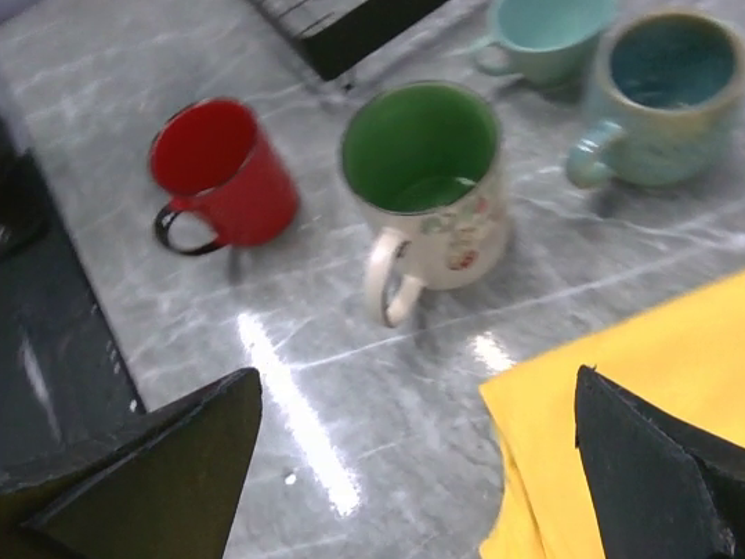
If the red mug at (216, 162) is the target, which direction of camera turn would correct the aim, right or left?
left

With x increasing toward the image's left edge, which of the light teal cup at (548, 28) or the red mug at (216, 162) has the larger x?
the red mug

